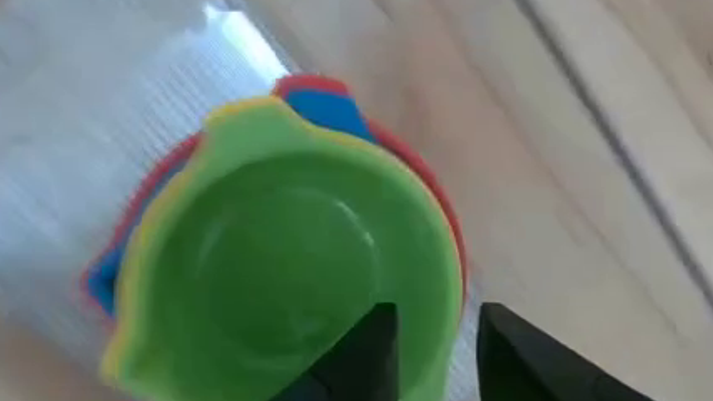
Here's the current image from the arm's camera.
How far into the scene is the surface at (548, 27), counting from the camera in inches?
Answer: Roughly 7.9 inches.
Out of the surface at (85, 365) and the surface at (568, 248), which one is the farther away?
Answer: My answer is the surface at (568, 248).
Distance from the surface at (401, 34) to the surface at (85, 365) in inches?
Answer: approx 5.9 inches
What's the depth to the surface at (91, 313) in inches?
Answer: Around 6.8 inches.
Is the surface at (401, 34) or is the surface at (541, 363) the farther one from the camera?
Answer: It's the surface at (401, 34).
